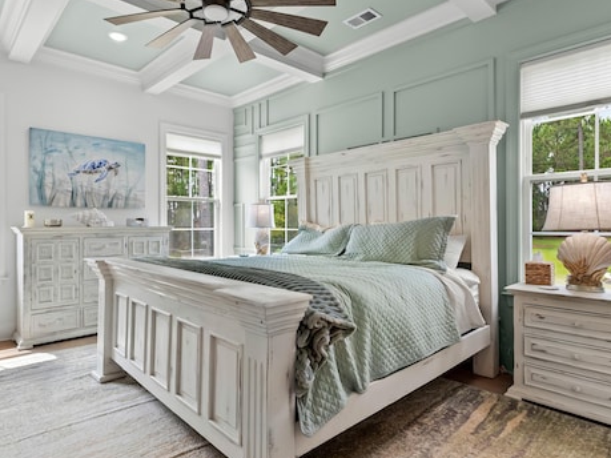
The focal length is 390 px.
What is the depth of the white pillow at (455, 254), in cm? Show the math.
Opposite edges: (458, 234), (450, 269)
True size: about 26.9 cm
Size in the image = sqrt((458 - 450)^2 + (269 - 234)^2) = 36 px
Depth = focal length * true size / size in the image = 390 * 26.9 / 36 = 291.4 cm
